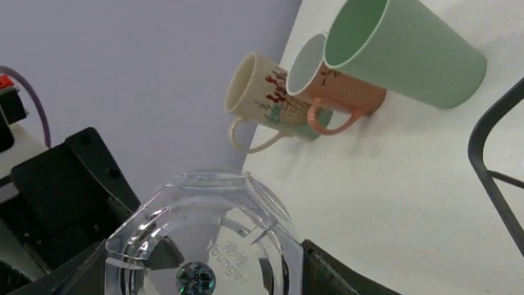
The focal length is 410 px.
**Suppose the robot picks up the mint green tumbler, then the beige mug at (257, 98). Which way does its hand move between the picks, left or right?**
left

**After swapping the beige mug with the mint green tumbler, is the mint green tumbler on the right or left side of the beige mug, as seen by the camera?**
left

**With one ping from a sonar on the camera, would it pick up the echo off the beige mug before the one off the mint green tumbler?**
no

